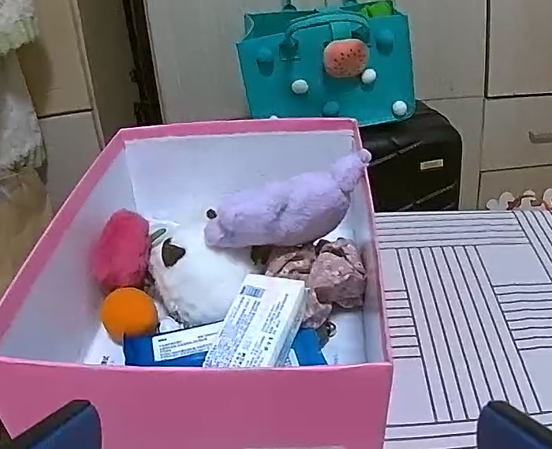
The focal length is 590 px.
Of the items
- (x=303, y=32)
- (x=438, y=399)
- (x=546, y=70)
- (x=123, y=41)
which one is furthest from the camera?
(x=123, y=41)

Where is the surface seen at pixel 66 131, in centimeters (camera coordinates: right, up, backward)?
(-48.3, 22.1, -129.7)

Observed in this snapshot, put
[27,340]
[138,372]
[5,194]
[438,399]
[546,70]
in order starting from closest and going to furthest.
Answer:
[138,372]
[27,340]
[438,399]
[5,194]
[546,70]

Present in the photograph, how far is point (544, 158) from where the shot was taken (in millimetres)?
1338

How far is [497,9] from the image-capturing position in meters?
1.139

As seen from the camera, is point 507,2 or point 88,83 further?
point 88,83

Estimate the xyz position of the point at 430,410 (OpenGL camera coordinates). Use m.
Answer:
(0.097, -0.116, -0.348)

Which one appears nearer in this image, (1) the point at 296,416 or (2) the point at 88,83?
(1) the point at 296,416

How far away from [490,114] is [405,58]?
378 millimetres

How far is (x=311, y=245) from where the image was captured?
0.426 meters

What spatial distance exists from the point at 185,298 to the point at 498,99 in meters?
1.070

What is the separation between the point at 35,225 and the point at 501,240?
969 millimetres

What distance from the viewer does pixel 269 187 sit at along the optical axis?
15.04 inches

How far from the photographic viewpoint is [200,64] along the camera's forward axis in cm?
113.9

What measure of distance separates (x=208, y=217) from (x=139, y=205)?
0.138m

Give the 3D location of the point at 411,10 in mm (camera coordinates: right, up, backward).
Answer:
(273, 440, -1130)

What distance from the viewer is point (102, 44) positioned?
1.278m

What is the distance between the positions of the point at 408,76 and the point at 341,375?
859mm

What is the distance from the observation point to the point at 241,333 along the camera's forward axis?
35.7cm

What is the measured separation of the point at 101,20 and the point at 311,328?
1.109 meters

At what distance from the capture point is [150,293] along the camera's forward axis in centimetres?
43.8

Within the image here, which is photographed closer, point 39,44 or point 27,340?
point 27,340

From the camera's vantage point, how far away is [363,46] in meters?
0.944
